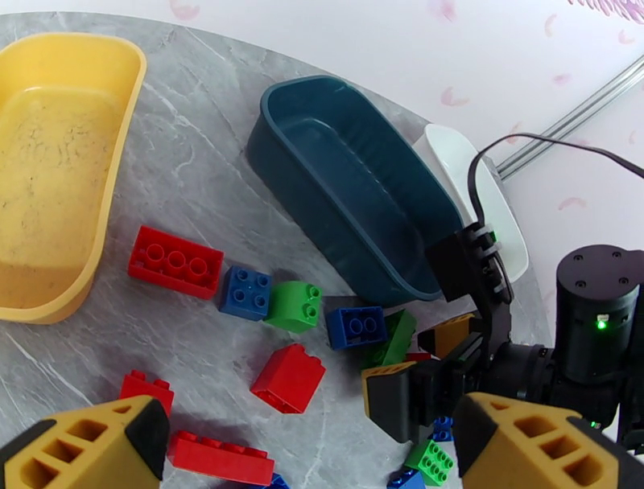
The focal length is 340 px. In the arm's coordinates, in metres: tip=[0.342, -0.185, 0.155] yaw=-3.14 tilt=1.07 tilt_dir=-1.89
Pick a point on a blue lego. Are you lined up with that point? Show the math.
Blue lego: pixel (246, 287)
Spot straight below the gripper: (202, 413)
Offset right in the picture ≈ 0.020 m
Offset up in the picture ≈ 0.093 m
Picture right, in the arm's axes = (cos(yaw), sin(yaw)) = (cos(-3.14), sin(-3.14)) = (-1.000, -0.002)
Picture up, in the arm's axes = (-sin(yaw), cos(yaw)) = (0.002, -1.000)
Move = offset right × picture right + offset up × picture up = 0.020 × (-1.000, -0.002) + 0.093 × (0.002, -1.000) = (-0.020, -0.093) m
Target = tip + move = (0.342, -0.185) + (-0.020, -0.093) = (0.322, -0.278) m
Distance to move = √((-0.020)² + (-0.093)²) = 0.095 m
Lined up (within 0.02 m)? 0.095 ≥ 0.02, so no
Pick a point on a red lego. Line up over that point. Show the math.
Red lego: pixel (166, 260)
Spot straight below the gripper: (202, 413)
Offset right in the picture ≈ -0.041 m
Offset up in the picture ≈ 0.097 m
Picture right, in the arm's axes = (cos(yaw), sin(yaw)) = (cos(-3.14), sin(-3.14)) = (-1.000, -0.002)
Picture up, in the arm's axes = (-sin(yaw), cos(yaw)) = (0.002, -1.000)
Move = offset right × picture right + offset up × picture up = -0.041 × (-1.000, -0.002) + 0.097 × (0.002, -1.000) = (0.041, -0.097) m
Target = tip + move = (0.342, -0.185) + (0.041, -0.097) = (0.383, -0.282) m
Distance to move = √(0.041² + (-0.097)²) = 0.105 m
Already lined up (within 0.02 m)? 0.105 ≥ 0.02, so no
